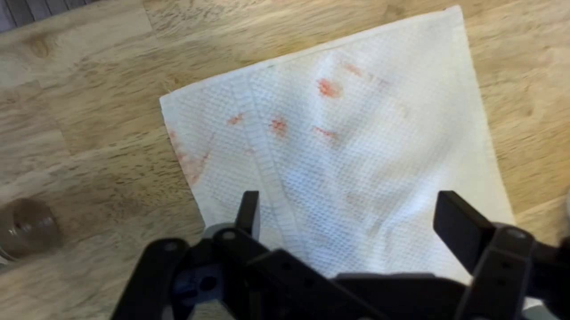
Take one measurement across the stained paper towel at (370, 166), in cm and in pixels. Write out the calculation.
Physical span ≈ 27.3 cm
Edges: (199, 210), (490, 137)
Span in pixels = √((490 - 199)² + (210 - 137)²) = 300 px
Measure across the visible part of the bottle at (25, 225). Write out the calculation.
Physical span ≈ 4.7 cm
Edges: (17, 198), (34, 255)
Span in pixels = √((34 - 17)² + (255 - 198)²) = 59 px
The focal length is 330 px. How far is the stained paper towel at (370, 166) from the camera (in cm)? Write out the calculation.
Distance = focal length · physical span / span in pixels = 330 · 27.3 / 300 = 30.0 cm
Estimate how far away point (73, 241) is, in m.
0.277
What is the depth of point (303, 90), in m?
0.278
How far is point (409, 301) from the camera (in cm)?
8.6
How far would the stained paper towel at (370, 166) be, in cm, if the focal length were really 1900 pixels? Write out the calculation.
Distance = focal length · physical span / span in pixels = 1900 · 27.3 / 300 = 172.9 cm
